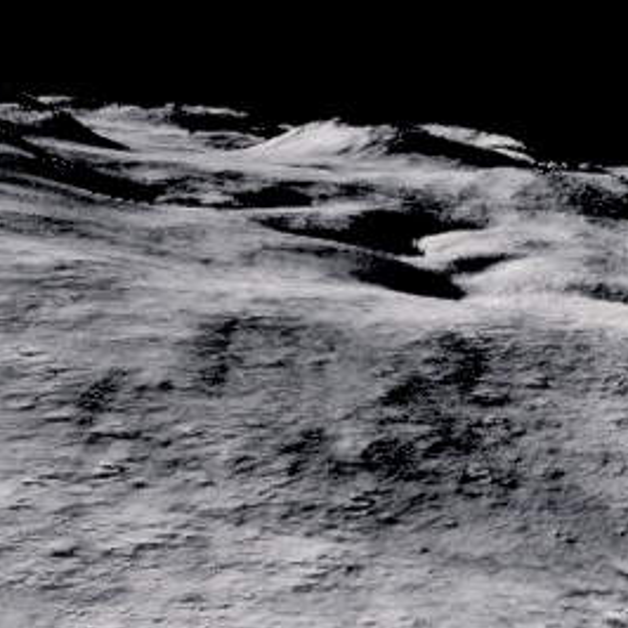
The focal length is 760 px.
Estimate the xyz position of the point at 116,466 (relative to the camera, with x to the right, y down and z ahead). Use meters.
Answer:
(-8.91, 6.55, 34.58)

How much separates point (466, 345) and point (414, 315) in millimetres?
9084

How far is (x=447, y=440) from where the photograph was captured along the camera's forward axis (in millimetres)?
45559

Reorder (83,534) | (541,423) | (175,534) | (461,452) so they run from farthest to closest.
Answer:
(541,423)
(461,452)
(175,534)
(83,534)

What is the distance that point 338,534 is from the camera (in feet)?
110

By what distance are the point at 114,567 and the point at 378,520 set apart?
13216 millimetres

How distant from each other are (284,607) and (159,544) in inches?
205

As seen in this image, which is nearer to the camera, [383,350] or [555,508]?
[555,508]

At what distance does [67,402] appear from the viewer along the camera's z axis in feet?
132

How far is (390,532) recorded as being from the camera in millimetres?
34828

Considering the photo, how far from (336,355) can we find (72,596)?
1328 inches

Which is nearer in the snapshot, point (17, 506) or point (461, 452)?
point (17, 506)

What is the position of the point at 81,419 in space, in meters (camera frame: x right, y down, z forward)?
(-11.81, 5.09, 38.50)

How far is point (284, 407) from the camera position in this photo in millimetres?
45439

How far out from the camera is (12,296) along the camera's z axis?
56.6 meters

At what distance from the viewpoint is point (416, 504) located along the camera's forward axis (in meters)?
37.8

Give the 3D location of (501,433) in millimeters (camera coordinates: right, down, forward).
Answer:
(10817, 6622, 48061)

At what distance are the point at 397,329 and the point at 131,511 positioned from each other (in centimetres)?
3735

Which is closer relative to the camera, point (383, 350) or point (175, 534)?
point (175, 534)

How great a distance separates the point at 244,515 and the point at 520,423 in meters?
23.0

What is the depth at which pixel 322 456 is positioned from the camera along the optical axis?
4040 cm

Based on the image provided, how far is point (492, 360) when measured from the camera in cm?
6092

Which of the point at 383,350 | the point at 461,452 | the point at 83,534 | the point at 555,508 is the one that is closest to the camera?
the point at 83,534
